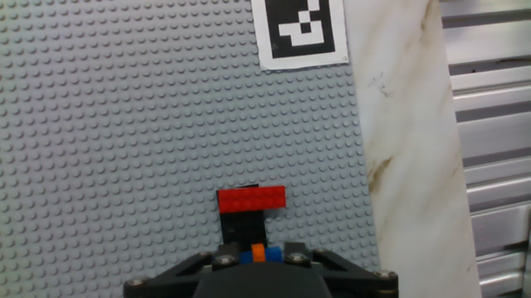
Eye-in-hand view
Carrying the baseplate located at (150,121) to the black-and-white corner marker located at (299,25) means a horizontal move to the right in the frame.
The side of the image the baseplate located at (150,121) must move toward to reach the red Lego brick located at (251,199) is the right.
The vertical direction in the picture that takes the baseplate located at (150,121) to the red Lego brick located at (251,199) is down.
